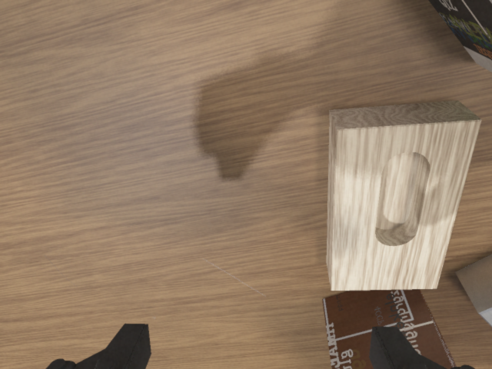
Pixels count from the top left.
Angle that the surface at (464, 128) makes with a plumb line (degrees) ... 90 degrees
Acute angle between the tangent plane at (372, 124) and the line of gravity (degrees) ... 2 degrees
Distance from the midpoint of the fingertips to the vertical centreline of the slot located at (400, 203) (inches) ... 3 in
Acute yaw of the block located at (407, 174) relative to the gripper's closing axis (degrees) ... 85 degrees
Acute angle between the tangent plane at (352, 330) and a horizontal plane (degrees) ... 90 degrees
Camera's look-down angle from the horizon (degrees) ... 57 degrees
